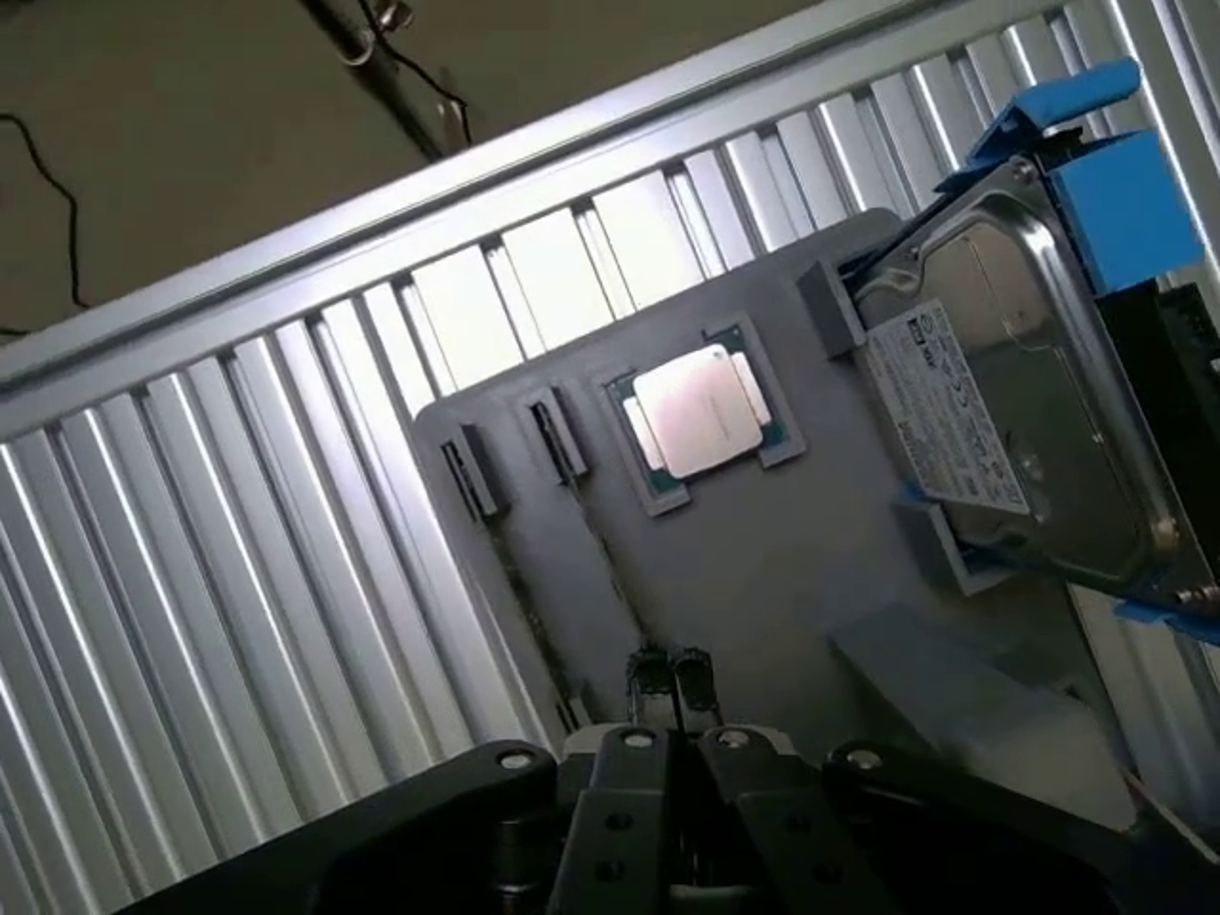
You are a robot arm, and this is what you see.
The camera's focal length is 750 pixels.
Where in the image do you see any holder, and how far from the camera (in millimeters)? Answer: (761, 551), 289 millimeters
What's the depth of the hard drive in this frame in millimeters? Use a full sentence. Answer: The image puts the hard drive at a depth of 188 millimeters.
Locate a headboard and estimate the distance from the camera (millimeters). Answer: The camera can't see the headboard from here.
